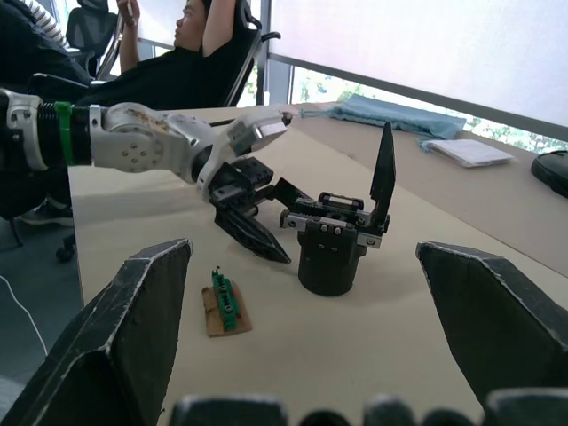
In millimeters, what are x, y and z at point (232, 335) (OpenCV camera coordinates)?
(-38, 81, 233)

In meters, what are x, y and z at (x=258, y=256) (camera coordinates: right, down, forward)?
(-0.027, 0.038, 0.311)

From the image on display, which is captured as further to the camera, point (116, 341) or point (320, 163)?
point (320, 163)

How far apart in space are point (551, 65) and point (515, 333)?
93.3 centimetres

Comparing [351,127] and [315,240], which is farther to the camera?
[351,127]

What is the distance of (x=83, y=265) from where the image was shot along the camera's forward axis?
0.28 metres

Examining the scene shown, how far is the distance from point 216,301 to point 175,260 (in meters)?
0.17

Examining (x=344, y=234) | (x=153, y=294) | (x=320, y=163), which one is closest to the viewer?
(x=153, y=294)

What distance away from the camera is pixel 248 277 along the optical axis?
0.29 meters

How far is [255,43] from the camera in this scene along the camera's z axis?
3.911ft

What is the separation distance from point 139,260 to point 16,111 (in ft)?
0.99

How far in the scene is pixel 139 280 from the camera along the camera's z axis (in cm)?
6.9

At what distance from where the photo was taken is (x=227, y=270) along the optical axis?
0.959 feet

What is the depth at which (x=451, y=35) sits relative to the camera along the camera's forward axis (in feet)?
3.07

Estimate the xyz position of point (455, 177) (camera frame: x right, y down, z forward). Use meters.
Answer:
(0.244, -0.054, 0.513)

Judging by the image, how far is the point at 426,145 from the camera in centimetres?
61.8

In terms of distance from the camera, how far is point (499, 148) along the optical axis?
2.169ft

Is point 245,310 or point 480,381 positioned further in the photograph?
point 245,310

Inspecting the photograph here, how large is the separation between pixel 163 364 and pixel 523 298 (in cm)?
7.6

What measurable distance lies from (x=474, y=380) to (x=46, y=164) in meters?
0.35

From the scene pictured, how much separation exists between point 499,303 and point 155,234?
309 mm

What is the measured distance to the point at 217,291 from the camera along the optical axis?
0.25 meters

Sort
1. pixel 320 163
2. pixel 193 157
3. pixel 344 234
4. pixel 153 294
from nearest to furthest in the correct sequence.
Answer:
pixel 153 294 < pixel 344 234 < pixel 193 157 < pixel 320 163
